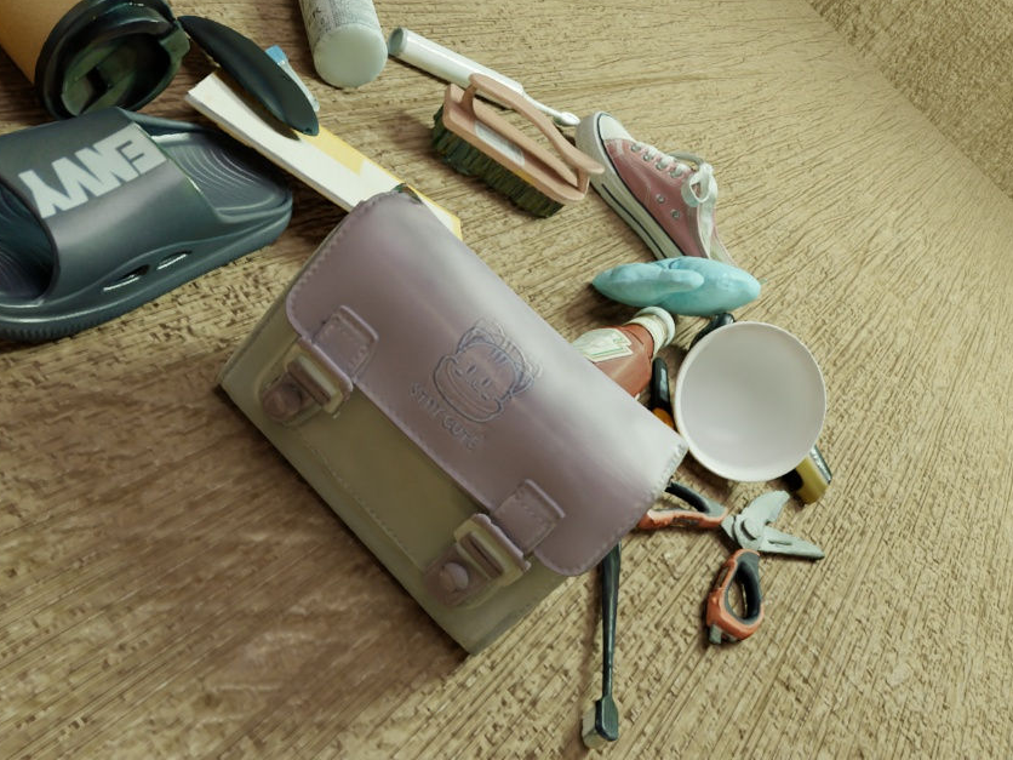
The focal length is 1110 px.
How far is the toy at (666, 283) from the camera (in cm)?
91.9
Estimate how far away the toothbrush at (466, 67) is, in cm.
103.7
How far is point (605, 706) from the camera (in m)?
0.628
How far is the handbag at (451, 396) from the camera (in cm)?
55.4
